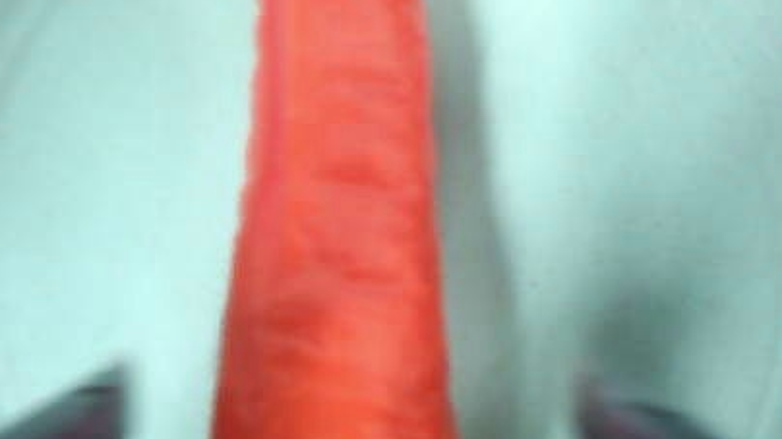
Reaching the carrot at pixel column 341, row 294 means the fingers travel 2mm to the left, 19mm up and 8mm back.
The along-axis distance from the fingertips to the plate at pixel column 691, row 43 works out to 29mm.
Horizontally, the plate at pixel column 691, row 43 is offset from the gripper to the right.
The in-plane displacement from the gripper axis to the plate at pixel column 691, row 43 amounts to 56mm to the right and 47mm up.
